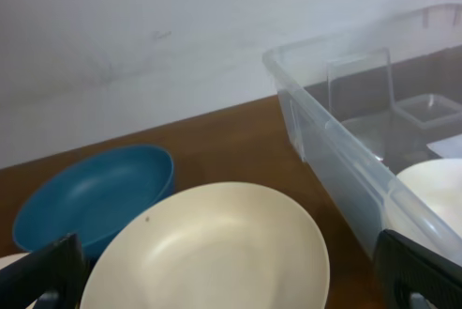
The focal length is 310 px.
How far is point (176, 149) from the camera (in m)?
0.526
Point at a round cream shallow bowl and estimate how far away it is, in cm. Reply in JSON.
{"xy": [222, 249], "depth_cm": 31.6}
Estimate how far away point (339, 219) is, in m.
0.317
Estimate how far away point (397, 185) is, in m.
0.160
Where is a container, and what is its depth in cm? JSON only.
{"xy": [401, 84], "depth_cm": 46.3}
